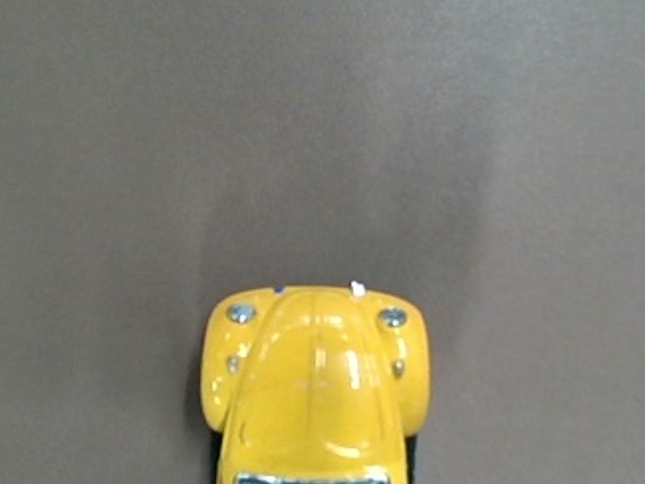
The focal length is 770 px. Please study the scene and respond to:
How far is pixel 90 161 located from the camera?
178 mm

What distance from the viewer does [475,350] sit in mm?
183

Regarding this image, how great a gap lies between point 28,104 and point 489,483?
14.0cm

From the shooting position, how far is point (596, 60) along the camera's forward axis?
0.592 feet

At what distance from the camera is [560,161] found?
0.181m

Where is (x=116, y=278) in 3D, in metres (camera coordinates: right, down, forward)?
(-0.047, 0.009, 0.180)

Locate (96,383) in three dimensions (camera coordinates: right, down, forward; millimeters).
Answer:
(-53, 33, 181)

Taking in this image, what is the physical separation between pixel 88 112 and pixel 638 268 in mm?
135

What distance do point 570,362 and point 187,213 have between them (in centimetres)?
9.8

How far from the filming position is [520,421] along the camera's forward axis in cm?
18.4

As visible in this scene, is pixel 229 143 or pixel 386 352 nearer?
pixel 386 352

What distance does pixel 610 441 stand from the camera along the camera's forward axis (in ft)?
0.607

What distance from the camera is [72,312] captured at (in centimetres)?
18.0

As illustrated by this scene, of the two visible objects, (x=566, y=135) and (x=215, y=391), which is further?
(x=566, y=135)

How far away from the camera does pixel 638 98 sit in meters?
0.181

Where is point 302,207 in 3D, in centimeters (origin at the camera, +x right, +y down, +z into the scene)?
(-0.4, -0.8, 18.0)

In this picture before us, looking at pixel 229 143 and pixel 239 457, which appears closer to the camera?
pixel 239 457

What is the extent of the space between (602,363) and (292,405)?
0.085m

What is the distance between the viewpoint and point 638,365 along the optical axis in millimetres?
184

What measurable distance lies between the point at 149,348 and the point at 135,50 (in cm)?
6.8
